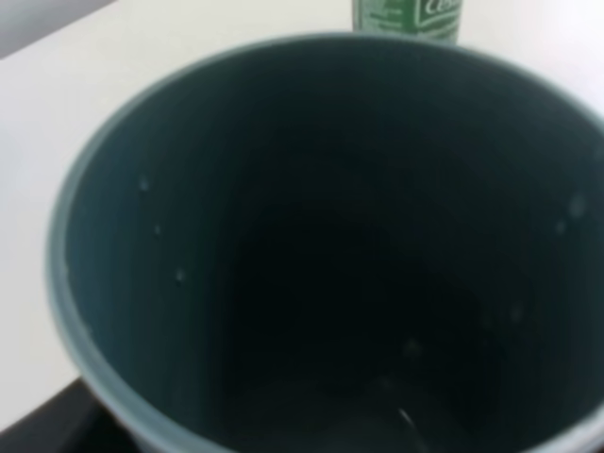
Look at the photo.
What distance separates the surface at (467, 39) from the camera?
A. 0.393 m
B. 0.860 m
A

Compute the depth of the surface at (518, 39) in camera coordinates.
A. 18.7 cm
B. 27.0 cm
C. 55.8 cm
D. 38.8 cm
D

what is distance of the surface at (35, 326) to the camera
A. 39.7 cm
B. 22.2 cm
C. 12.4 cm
B

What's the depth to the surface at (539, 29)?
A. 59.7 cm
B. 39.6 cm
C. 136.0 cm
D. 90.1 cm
B

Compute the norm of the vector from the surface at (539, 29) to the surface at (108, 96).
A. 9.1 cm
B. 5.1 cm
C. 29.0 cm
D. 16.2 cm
C

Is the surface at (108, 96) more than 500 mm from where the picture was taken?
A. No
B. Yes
A

